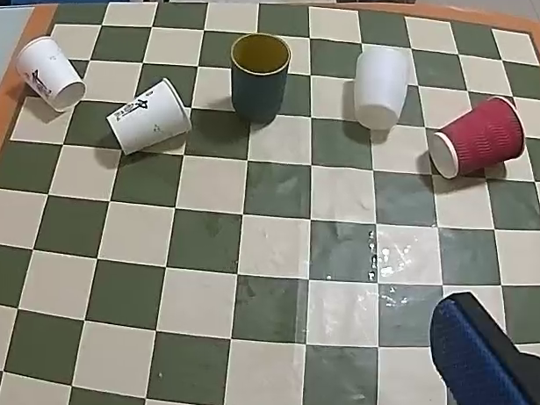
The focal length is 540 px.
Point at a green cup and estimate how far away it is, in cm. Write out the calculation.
Location: (259, 55)
Edges: (260, 33), (260, 123)
Span in pixels = 123 - 33 = 90 px
Real span ≈ 11.7 cm
Depth = focal length * real span / span in pixels = 540 * 11.7 / 90 = 70.2 cm
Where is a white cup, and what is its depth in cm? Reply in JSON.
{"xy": [45, 68], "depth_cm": 71.1}
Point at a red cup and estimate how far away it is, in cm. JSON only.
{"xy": [489, 134], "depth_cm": 62.8}
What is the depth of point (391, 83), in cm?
68.0
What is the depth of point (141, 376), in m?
0.538
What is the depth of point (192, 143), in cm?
71.0
